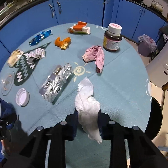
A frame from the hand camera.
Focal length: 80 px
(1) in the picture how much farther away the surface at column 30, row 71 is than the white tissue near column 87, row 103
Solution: 2.8 in
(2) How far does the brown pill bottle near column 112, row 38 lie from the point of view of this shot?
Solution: 5.9 in
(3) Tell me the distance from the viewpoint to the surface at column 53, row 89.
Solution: 4.9 in
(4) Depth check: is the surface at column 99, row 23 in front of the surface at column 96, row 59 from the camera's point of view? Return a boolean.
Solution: false
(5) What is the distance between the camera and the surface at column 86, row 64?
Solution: 6.7 in
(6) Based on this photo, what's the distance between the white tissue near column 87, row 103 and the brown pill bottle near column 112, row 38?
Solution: 5.8 in
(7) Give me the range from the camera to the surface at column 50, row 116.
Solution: 5.0 in
